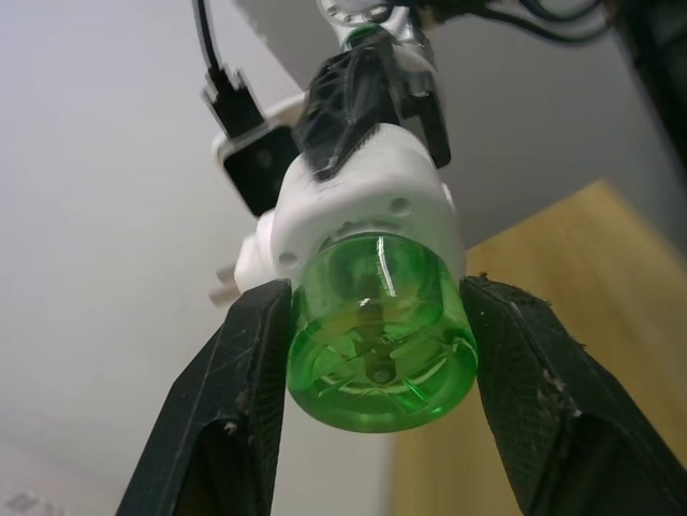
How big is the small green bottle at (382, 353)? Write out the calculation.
Actual span ≈ 4.6 cm
Edge pixels: (382, 233), (382, 431)
Apparent span = 431 - 233 = 198 px
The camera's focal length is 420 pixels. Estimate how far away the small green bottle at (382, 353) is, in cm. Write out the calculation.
Depth = focal length × actual span / apparent span = 420 × 4.6 / 198 = 9.8 cm
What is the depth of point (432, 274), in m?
0.099
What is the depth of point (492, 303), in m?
0.084
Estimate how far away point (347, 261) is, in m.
0.101
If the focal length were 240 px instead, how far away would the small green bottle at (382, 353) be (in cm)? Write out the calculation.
Depth = focal length × actual span / apparent span = 240 × 4.6 / 198 = 5.6 cm
